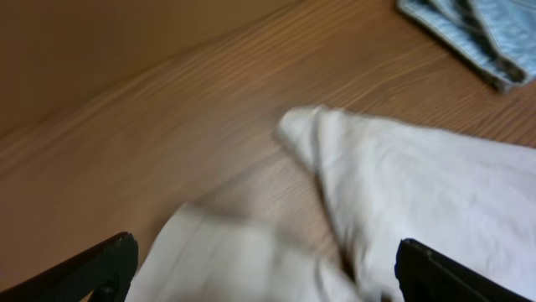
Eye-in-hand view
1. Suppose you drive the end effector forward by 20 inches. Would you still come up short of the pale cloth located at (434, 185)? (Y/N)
N
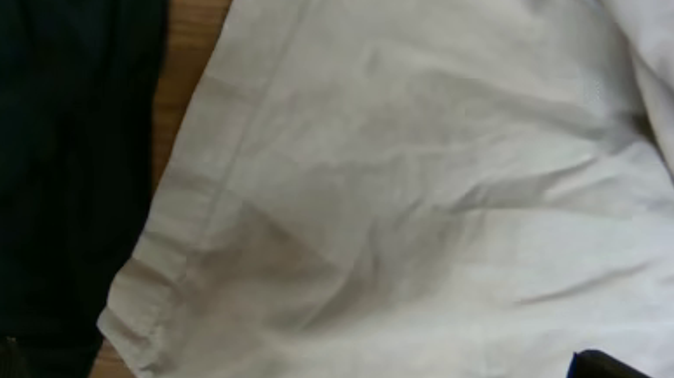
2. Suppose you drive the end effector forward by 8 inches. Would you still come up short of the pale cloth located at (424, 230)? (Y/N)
N
